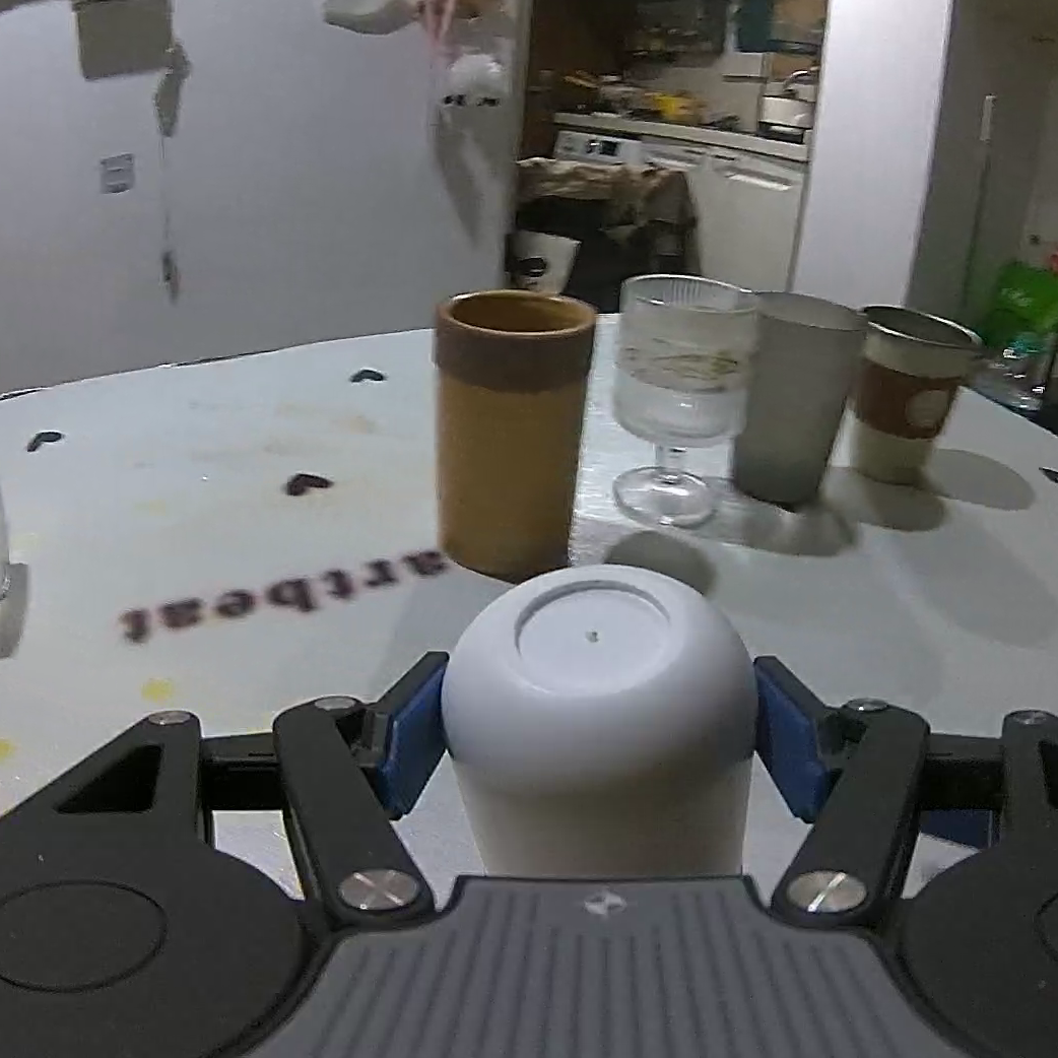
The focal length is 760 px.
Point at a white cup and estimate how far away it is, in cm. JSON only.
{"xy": [600, 728], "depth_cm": 10.7}
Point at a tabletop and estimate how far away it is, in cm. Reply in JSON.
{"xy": [961, 566], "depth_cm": 39.6}
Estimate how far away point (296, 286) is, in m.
1.131
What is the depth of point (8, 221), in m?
0.824
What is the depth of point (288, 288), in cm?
112.5
